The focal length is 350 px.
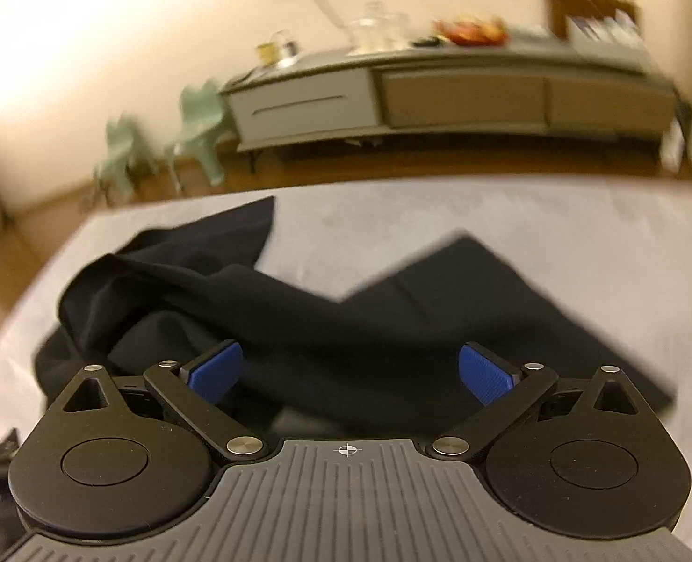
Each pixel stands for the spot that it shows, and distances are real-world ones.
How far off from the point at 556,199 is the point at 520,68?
911 millimetres

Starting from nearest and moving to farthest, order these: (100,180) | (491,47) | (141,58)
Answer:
(491,47), (141,58), (100,180)

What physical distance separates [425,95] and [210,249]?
3.245 feet

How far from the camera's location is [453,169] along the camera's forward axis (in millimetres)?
1132

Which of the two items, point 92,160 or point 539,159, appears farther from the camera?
point 92,160

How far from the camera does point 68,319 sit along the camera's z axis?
181mm

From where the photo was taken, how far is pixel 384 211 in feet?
1.043

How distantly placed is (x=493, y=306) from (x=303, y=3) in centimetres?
153.1

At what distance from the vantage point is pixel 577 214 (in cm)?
26.1

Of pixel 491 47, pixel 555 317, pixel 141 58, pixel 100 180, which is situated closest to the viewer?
pixel 555 317

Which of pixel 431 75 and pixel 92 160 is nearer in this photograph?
pixel 431 75

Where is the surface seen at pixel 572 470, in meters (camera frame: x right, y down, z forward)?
(0.041, 0.035, 0.047)

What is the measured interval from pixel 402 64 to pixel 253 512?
121.8cm

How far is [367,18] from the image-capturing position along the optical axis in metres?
0.993

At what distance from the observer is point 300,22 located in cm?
120.8

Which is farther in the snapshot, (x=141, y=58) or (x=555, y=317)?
(x=141, y=58)

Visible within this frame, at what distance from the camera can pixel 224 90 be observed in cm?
121.2

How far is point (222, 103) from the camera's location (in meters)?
1.504

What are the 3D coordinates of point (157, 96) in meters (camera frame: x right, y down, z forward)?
(-1.104, -1.065, 1.614)

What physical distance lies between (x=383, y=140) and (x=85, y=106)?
2.123 meters

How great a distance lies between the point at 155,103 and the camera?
165.4cm

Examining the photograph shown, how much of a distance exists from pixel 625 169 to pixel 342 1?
4.247 ft

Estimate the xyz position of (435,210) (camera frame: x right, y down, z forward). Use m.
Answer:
(0.080, -0.064, 0.304)
